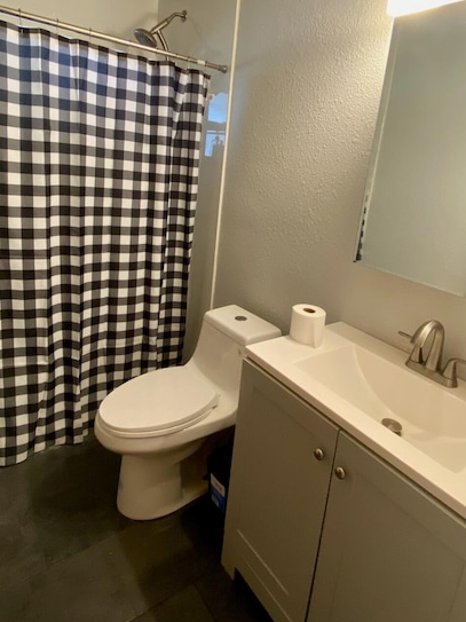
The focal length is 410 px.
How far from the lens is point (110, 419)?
4.74ft

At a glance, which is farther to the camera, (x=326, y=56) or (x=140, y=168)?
(x=140, y=168)

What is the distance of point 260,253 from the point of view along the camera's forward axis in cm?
176

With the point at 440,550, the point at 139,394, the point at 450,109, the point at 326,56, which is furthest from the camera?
the point at 139,394

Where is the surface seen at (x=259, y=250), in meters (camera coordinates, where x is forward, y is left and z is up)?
(1.76, -0.12, 0.27)

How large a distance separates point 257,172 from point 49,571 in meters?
1.60

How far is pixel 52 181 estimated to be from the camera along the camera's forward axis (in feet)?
5.04

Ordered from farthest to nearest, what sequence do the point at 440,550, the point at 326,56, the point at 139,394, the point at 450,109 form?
1. the point at 139,394
2. the point at 326,56
3. the point at 450,109
4. the point at 440,550

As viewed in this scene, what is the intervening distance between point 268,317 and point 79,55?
4.21ft

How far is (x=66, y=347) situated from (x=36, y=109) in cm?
99

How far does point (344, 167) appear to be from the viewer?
4.40ft

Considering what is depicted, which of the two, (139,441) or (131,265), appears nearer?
(139,441)

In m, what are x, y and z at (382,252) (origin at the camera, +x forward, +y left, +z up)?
(1.27, -0.47, 0.19)

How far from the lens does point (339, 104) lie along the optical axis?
51.5 inches

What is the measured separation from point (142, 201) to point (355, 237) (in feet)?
3.05

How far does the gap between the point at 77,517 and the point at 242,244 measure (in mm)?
1242

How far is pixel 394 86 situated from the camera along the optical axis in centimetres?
114

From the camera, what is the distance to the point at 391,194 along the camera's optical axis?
122 centimetres

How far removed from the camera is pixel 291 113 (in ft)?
4.86

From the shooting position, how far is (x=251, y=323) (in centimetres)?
169

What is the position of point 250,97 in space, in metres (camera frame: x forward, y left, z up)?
(1.65, -0.08, 0.93)

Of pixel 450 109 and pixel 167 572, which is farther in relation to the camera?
pixel 167 572

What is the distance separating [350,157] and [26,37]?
122cm
